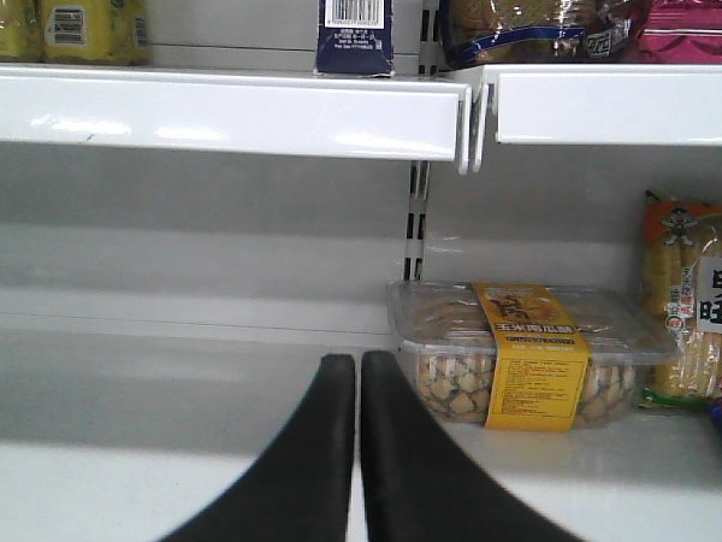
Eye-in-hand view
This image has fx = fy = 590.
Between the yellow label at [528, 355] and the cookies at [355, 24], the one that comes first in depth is the cookies.
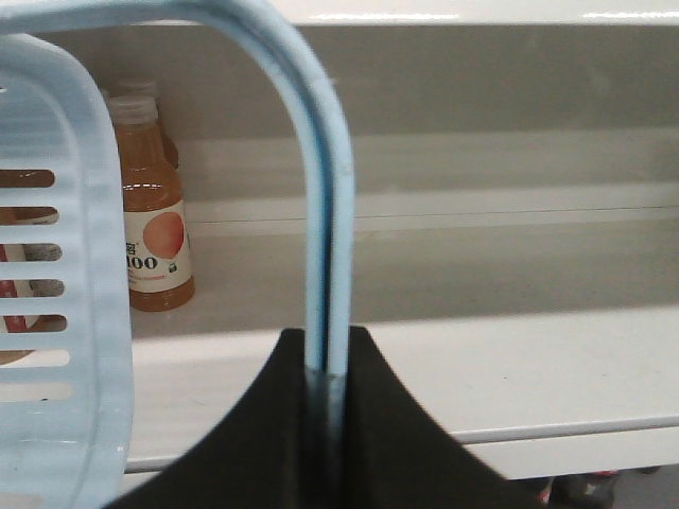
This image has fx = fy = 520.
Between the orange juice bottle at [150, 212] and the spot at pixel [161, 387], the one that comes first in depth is the spot at pixel [161, 387].
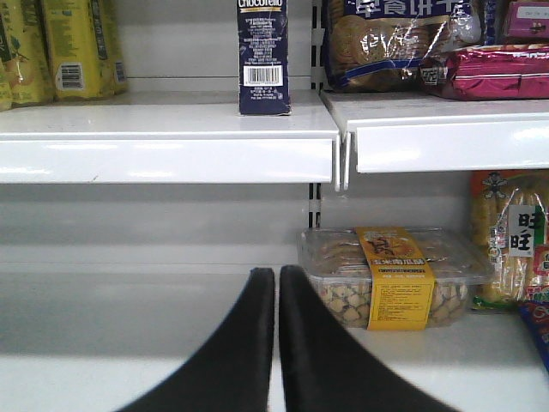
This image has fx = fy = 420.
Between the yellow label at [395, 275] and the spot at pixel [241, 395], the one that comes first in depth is the spot at pixel [241, 395].
